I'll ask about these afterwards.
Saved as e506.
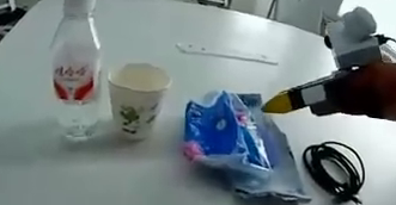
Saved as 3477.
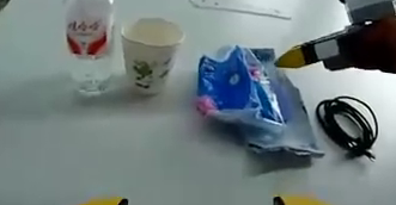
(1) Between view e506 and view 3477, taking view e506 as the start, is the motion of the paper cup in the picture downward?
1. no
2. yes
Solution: 1
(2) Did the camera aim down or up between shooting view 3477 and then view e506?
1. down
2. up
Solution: 2
